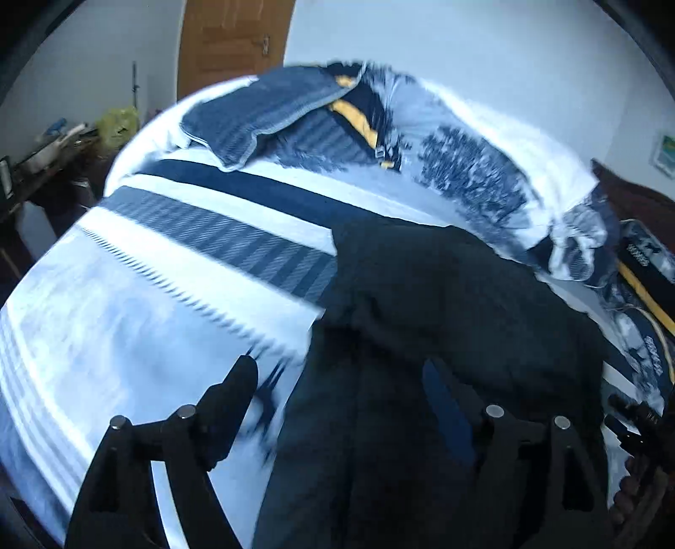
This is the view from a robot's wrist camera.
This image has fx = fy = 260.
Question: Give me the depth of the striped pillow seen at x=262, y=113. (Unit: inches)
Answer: roughly 20.3in

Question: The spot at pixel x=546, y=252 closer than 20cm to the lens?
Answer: nope

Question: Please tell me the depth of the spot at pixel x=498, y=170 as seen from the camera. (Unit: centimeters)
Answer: roughly 52.0cm

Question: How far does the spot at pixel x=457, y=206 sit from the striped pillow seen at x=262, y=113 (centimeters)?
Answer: roughly 55.7cm

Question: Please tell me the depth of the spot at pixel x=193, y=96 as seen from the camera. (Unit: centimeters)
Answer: roughly 56.1cm

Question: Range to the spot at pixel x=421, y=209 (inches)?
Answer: roughly 21.2in

